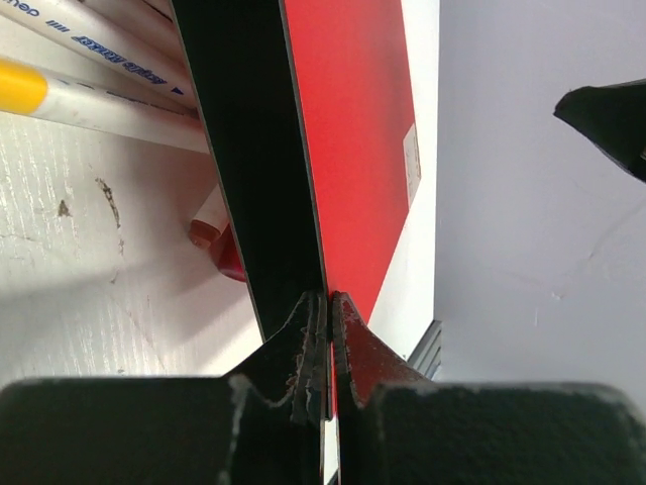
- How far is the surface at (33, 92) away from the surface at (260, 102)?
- 5.7 centimetres
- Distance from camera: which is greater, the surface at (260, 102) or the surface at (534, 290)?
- The surface at (534, 290)
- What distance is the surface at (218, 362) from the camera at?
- 19.4 centimetres
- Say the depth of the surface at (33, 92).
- 11.2 centimetres
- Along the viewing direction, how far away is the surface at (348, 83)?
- 15.8 centimetres
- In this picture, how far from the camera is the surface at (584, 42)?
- 54.0 centimetres
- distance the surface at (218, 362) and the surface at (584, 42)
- 59.5 centimetres
